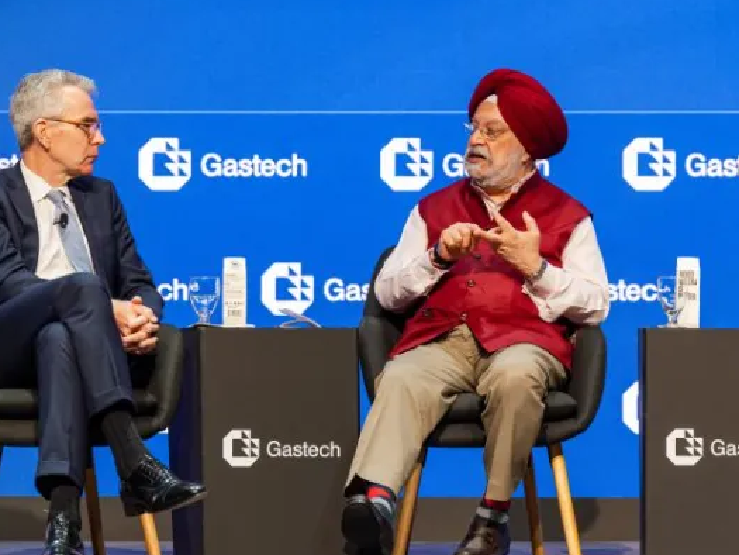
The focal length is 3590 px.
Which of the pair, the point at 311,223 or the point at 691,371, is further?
the point at 311,223

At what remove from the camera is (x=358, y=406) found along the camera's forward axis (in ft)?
30.4

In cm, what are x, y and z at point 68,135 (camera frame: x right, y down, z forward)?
(-80, -37, 952)

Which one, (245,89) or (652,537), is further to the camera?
(245,89)

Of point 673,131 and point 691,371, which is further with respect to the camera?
point 673,131

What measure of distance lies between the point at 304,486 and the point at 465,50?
2.65 metres

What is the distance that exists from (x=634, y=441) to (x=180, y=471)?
2.23m

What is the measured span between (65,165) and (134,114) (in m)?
1.91

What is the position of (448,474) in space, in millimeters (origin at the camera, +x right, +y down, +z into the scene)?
(248, 619, 11322)

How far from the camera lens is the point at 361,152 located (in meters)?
11.4

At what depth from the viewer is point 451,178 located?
11348mm

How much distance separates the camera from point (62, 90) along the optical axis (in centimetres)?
959

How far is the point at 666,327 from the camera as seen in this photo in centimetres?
917

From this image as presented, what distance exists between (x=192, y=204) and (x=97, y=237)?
185cm

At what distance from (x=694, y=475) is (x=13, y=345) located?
1751 mm

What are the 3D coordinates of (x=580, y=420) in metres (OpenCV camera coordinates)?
(0.53, 0.36, 8.97)

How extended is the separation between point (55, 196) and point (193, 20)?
6.87 feet

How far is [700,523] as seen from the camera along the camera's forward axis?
29.7 ft

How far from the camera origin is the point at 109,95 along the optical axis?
11.5m

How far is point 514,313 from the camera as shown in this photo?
9.21m

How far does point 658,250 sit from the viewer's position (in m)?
11.3
